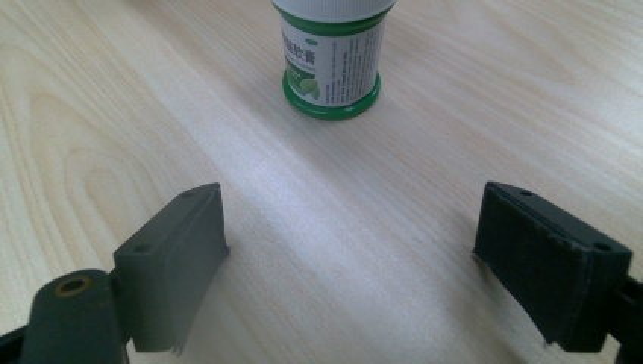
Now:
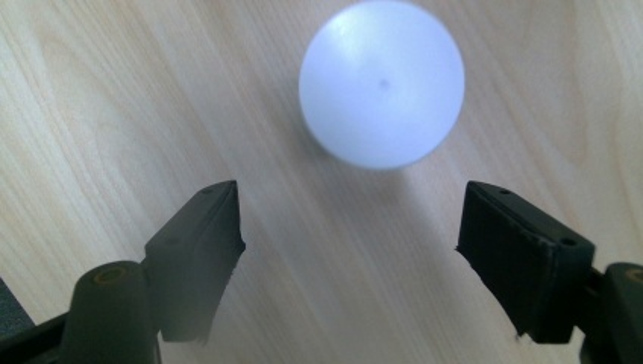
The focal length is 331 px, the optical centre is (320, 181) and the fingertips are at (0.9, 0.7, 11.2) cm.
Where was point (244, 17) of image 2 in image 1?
[220, 50]
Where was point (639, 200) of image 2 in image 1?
out of view
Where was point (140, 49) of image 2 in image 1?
[125, 86]
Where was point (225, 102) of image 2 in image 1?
[206, 107]
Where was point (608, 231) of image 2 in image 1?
out of view
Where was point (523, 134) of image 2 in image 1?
[506, 75]
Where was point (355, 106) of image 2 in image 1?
out of view
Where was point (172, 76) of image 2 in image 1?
[154, 99]
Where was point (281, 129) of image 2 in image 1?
[265, 116]
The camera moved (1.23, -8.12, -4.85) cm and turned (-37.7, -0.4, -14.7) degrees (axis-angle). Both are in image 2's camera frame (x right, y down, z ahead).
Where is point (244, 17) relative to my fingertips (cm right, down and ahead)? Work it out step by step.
Same point in image 1: (220, 50)
Lens distortion: small
Corrected for the turn = (220, 50) rotated by (37.7, 0.4, 14.7) degrees = (250, -429)
Shift in y = -429 - 17 = -446 px
Pixels from centre = -429 - 181 = -610 px
Depth = (focal length · move down - pixels from centre · move ahead) / shift = (331 · (-8.12) - (-610) · (-4.85)) / (-446) = (-2687.72 - 2958.5) / (-446) = -5646.22 / (-446) = 12.7 cm
Right of the camera = (x - centre x) · depth / focal length = (244 - 320) · 12.7 / 331 = -2.9 cm
Down from the camera = (y - centre y) · depth / focal length = (17 - 181) · 12.7 / 331 = -6.3 cm
Offset = (right, down, depth) - fingertips = (-2.9, -6.3, 12.7) - (0.9, 0.7, 11.2) = (-3.8, -7.0, 1.5) cm
Would the fingertips close on that exact spot? no
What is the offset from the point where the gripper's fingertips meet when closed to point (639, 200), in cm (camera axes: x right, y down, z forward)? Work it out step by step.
Same point in image 1: out of view, so can't triangulate
Estimated depth ≈ 14.2 cm
Right of the camera = (x - centre x) · depth / focal length = (639 - 320) · 14.2 / 331 = 13.7 cm
Down from the camera = (y - centre y) · depth / focal length = (200 - 181) · 14.2 / 331 = 0.8 cm
Offset = (right, down, depth) - fingertips = (13.7, 0.8, 14.2) - (0.9, 0.7, 11.2) = (12.8, 0.1, 3.0) cm
Would the fingertips close on that exact spot? no
